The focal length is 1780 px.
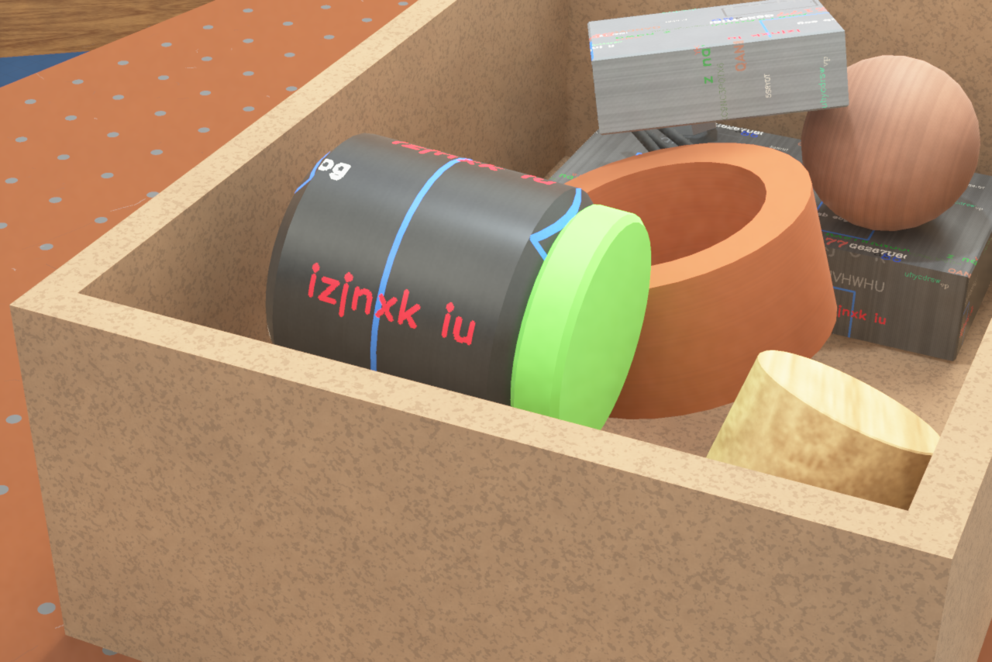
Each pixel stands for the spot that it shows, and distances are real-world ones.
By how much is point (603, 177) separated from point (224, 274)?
149 millimetres

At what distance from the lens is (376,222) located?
19.92 inches

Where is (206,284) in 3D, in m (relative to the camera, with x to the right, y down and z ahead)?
(-0.091, -0.015, 0.557)

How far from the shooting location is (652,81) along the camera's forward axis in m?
0.632

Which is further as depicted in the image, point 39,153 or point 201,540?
point 39,153

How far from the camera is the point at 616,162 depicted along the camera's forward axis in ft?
2.121

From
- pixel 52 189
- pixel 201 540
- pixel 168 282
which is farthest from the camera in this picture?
pixel 52 189

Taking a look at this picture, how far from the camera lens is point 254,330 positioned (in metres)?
0.593

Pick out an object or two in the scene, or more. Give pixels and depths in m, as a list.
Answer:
- box (717, 64): 0.630 m

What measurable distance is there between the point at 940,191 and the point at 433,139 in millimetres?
193

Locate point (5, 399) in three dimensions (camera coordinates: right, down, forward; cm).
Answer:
(-18.3, 2.6, 66.3)

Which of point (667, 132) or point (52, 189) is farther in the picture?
point (52, 189)

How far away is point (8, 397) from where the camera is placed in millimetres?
664

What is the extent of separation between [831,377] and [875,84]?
0.603ft

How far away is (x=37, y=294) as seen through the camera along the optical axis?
0.494 m

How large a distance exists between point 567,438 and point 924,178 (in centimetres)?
26.8

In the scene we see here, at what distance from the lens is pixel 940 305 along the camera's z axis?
668 mm

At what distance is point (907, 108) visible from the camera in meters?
0.647
